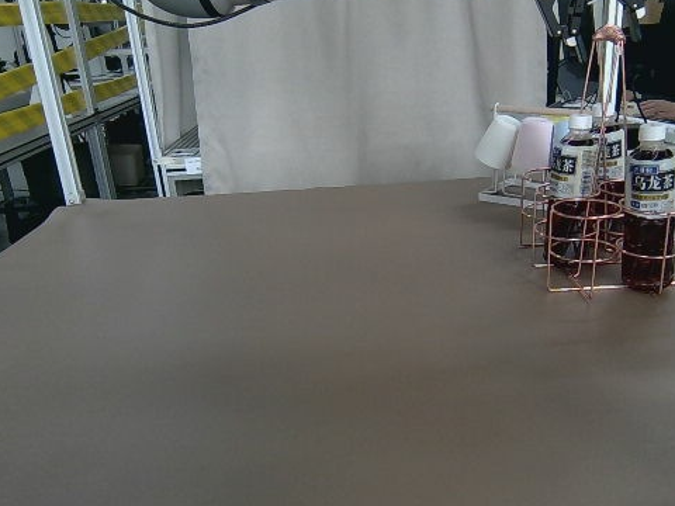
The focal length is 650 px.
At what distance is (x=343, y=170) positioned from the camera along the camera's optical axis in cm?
203.1

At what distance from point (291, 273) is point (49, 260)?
0.44 metres

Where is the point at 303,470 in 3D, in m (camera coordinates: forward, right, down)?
(0.559, -0.029, 0.187)

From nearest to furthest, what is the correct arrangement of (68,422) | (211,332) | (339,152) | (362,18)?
(68,422), (211,332), (362,18), (339,152)

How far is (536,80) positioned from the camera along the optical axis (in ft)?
6.33

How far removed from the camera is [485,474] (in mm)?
531

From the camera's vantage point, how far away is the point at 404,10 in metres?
1.88

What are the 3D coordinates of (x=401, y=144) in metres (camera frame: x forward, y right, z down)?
(2.006, 0.198, -0.336)

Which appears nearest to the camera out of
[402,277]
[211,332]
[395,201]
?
[211,332]

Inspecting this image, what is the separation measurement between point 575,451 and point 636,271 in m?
0.37

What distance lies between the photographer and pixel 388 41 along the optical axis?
1.91 metres

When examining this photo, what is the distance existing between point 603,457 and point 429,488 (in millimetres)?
154

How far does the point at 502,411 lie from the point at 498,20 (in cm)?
154.2

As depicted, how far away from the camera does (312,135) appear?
2.00m

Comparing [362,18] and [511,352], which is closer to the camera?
[511,352]

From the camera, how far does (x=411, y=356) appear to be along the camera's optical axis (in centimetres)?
72.7

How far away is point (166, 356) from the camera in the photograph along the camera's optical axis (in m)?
0.78

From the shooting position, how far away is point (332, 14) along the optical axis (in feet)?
6.20

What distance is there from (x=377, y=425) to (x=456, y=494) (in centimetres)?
11.7

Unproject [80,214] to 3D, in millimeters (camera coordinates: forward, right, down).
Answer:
(1383, -528, -79)

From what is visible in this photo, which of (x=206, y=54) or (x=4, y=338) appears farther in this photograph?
(x=206, y=54)

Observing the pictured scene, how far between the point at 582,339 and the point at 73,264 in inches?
31.71

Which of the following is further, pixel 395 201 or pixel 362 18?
pixel 362 18
